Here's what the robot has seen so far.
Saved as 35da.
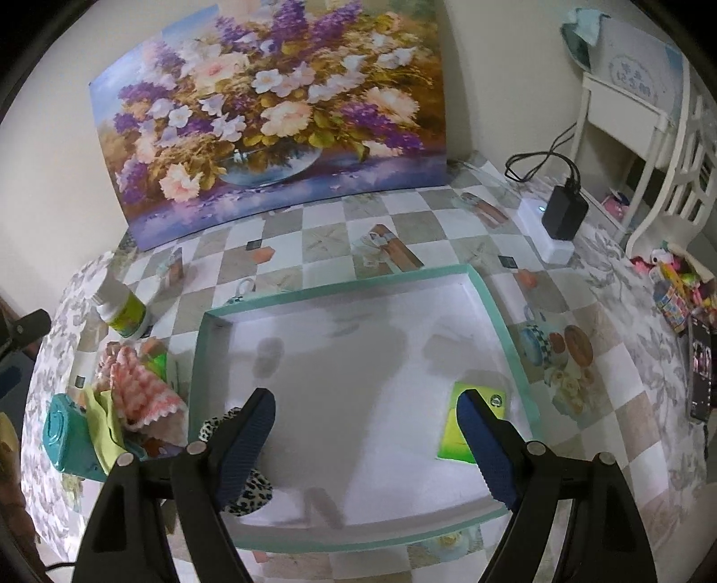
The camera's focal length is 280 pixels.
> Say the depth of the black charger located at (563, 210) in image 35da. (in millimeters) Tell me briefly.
About 250 millimetres.
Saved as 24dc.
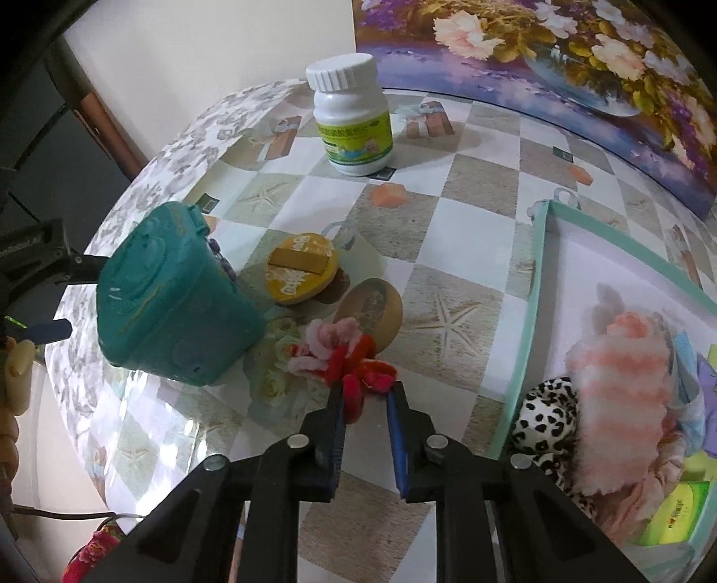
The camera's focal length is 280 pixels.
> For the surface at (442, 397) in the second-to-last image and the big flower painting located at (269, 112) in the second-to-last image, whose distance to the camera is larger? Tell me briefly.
The big flower painting located at (269, 112) in the second-to-last image, by depth.
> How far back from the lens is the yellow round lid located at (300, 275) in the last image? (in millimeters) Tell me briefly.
Roughly 162 millimetres from the viewpoint.
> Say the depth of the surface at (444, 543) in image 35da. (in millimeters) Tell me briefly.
153 millimetres, roughly.
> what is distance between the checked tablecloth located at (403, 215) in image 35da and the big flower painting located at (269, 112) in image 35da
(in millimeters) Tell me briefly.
252 millimetres or so.
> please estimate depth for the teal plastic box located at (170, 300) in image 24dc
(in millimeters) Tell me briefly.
The depth is 93 millimetres.
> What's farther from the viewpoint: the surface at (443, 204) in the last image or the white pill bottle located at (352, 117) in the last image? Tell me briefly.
It would be the surface at (443, 204) in the last image.
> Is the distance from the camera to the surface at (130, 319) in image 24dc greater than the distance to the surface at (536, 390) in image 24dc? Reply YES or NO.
NO
